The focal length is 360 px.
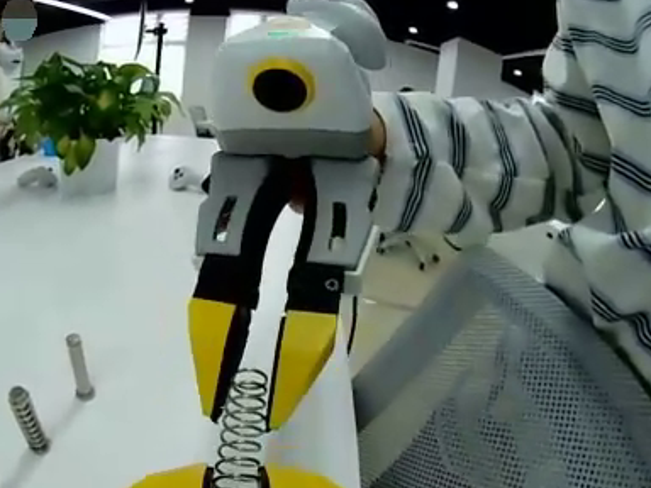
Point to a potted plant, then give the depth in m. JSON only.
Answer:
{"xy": [87, 102], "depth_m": 0.556}

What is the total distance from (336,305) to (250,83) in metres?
0.100

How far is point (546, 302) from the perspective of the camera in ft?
0.711

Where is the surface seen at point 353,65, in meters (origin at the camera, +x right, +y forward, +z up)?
(0.015, 0.140, 0.076)

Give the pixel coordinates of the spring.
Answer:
[241, 429]

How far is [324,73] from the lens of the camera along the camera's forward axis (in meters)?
0.139

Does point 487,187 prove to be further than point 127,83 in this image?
No

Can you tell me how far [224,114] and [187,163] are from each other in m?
1.060

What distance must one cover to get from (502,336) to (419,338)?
0.077m

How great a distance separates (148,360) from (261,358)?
0.348ft

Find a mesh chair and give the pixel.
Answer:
(509, 441)

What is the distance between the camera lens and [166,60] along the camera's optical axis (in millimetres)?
4792

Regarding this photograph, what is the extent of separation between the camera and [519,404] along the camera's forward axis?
200mm

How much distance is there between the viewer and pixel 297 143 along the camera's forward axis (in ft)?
0.559

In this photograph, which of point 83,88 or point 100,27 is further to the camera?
point 100,27

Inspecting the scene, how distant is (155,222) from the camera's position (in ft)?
1.884

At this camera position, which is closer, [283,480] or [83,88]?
[283,480]

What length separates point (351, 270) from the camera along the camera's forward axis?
0.492ft

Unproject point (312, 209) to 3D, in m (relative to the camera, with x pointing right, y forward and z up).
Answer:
(-0.006, 0.170, 0.016)

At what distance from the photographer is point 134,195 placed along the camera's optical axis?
708mm
